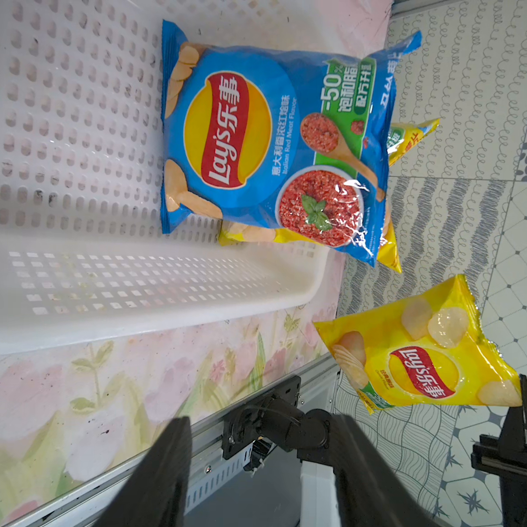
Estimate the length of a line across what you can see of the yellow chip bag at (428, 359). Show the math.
Real size ≈ 15.6 cm
Edges: (351, 385), (488, 340)
Size in the image = √((488 - 351)² + (385 - 340)²) = 144 px
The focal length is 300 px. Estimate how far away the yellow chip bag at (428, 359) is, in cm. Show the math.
Distance from the camera = focal length · real size / size in the image = 300 · 15.6 / 144 = 32.5 cm
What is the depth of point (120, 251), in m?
0.28
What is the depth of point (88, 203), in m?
0.25
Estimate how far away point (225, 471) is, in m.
0.48
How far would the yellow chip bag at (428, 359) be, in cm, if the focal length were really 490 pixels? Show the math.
Distance from the camera = focal length · real size / size in the image = 490 · 15.6 / 144 = 53.1 cm
